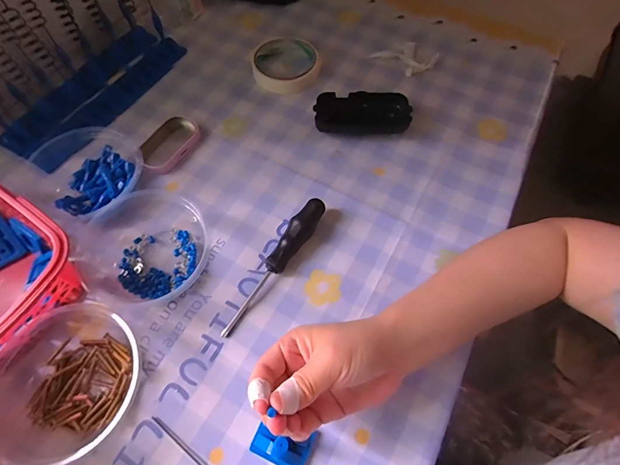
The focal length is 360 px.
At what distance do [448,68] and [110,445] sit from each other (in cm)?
56.9

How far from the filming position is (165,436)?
0.975 feet

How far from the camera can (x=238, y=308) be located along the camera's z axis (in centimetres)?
34.7

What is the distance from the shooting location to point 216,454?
29.2 centimetres

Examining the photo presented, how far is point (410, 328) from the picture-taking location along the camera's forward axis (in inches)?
10.79

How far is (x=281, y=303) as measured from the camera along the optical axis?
13.70 inches

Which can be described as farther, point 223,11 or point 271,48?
point 223,11

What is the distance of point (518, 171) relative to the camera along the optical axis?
412 mm

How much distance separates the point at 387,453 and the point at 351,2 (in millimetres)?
607

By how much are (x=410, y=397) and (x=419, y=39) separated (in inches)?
18.55

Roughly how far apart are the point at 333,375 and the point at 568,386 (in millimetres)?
546

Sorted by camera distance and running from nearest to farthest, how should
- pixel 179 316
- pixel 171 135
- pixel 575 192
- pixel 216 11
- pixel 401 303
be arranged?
pixel 401 303 < pixel 179 316 < pixel 171 135 < pixel 216 11 < pixel 575 192

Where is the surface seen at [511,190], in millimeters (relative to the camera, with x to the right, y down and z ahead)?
(221, -46, 401)

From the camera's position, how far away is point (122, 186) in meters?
0.383

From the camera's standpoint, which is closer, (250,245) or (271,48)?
(250,245)

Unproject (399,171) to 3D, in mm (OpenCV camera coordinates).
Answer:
(103, -71, 420)

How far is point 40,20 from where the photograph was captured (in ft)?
1.322

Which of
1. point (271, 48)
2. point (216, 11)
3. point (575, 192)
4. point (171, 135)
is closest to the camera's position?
point (171, 135)

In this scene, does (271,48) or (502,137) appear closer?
(502,137)

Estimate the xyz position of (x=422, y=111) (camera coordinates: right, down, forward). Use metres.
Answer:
(0.141, -0.153, 0.461)

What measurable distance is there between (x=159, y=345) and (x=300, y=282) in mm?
141

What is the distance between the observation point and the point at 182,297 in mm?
352

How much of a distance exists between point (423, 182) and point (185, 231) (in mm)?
264
